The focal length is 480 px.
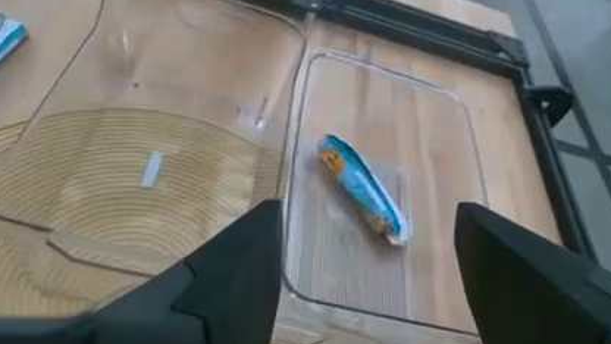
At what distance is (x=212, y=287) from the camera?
2.72 inches

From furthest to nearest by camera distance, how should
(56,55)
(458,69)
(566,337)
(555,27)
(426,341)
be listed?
(555,27) > (458,69) > (56,55) > (426,341) > (566,337)

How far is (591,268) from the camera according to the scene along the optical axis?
0.243 ft

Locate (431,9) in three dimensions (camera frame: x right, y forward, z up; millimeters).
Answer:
(198, 725, 255)

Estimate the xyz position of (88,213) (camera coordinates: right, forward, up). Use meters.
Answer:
(-0.168, 0.373, -0.032)

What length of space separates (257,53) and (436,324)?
349mm

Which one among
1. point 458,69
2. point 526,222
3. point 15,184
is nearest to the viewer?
point 15,184

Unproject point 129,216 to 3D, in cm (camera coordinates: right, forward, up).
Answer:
(-13.9, 38.2, -3.5)

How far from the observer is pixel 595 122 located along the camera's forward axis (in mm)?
2332

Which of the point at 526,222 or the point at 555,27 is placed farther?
the point at 555,27

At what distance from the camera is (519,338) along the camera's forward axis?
0.253 ft

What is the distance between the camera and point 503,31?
75.7cm

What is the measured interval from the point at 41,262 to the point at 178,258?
93 millimetres

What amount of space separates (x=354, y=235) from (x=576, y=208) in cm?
27.8

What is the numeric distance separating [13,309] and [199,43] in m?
0.325

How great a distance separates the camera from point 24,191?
369 mm

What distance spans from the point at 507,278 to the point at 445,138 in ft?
1.619

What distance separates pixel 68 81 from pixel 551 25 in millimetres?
3120

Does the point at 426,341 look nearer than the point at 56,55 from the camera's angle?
Yes

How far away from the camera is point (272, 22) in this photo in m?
0.593

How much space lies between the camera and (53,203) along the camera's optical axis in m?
0.370

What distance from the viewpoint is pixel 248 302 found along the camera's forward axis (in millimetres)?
81

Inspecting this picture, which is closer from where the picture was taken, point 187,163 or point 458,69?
point 187,163
